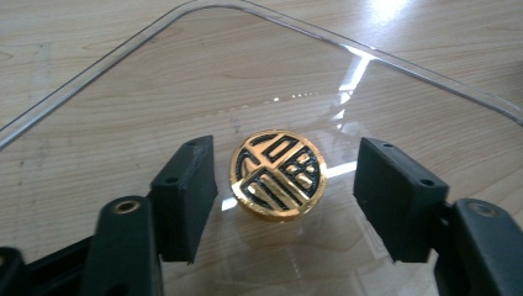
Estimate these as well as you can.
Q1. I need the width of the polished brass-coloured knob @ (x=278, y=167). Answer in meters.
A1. I'd put it at 0.032 meters.

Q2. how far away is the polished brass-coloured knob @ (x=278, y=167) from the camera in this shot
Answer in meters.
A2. It's 0.090 meters away.

